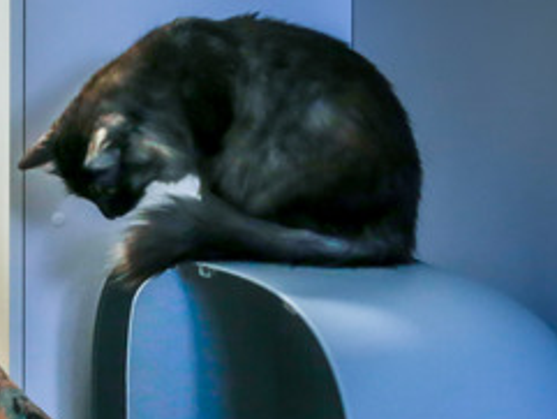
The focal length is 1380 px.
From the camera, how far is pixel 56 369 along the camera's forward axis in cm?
152

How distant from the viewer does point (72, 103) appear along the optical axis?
1420 mm

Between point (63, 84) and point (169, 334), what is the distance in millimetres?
307

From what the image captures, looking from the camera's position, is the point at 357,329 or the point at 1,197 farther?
the point at 1,197

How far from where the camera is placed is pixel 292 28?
4.67 ft

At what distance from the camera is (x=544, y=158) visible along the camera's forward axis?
1.39m

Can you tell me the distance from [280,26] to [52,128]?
26 centimetres

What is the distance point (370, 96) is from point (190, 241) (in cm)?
23

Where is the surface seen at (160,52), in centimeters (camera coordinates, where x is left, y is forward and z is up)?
(12, 142, 16)

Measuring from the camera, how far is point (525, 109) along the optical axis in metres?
1.41

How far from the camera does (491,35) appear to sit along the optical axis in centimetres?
147

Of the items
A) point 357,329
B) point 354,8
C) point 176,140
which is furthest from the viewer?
point 354,8

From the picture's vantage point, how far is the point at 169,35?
1.43 metres

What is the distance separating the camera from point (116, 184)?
1382 millimetres

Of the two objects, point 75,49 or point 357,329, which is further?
point 75,49

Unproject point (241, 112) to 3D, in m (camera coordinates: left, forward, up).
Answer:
(0.04, 1.39, 0.10)

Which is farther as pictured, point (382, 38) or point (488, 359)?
point (382, 38)

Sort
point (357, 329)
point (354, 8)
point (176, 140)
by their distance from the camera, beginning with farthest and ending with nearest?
point (354, 8) > point (176, 140) > point (357, 329)

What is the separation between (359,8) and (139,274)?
20.1 inches

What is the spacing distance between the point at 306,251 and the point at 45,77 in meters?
0.40

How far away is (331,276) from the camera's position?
3.92 feet

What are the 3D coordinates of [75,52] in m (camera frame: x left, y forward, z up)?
(0.22, 1.52, 0.17)

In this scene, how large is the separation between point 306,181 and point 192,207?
0.11 meters
